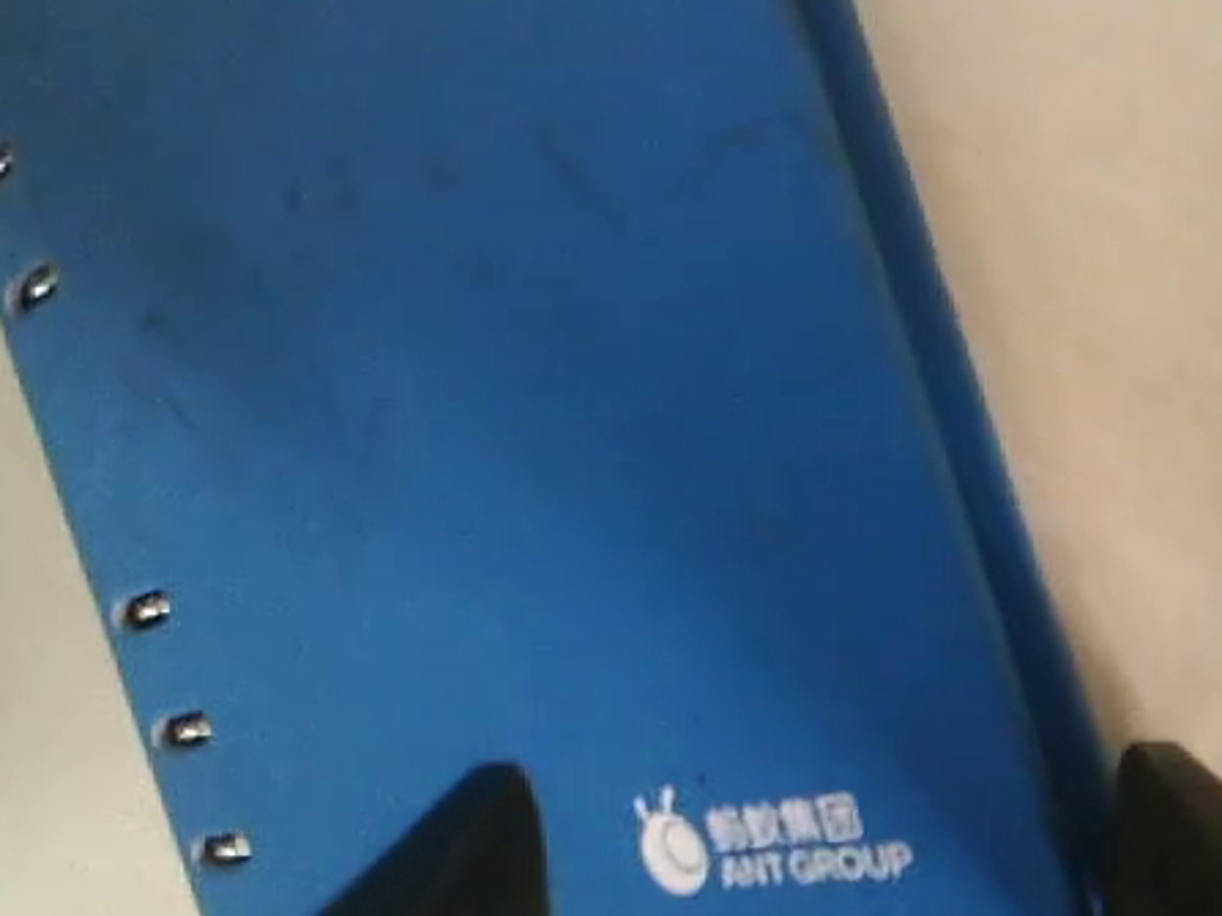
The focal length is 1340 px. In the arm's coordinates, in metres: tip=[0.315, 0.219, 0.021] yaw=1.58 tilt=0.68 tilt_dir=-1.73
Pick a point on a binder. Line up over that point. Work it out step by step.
Binder: at (487, 441)
Where the gripper would land: (864, 813)
Offset right in the picture ≈ -0.052 m
Offset up in the picture ≈ 0.027 m
Picture right, in the arm's axes = (cos(yaw), sin(yaw)) = (cos(1.58), sin(1.58)) = (-0.009, 1.000)
Picture up, in the arm's axes = (-sin(yaw), cos(yaw)) = (-1.000, -0.009)
Move = offset right * picture right + offset up * picture up = -0.052 * (-0.009, 1.000) + 0.027 * (-1.000, -0.009) = (-0.027, -0.052) m
Goal = tip + move = (0.315, 0.219) + (-0.027, -0.052) = (0.288, 0.167) m
Distance to move = sqrt((-0.027)^2 + (-0.052)^2) = 0.059 m
Lined up before the move (within 0.02 m)? 0.059 >= 0.02, so no
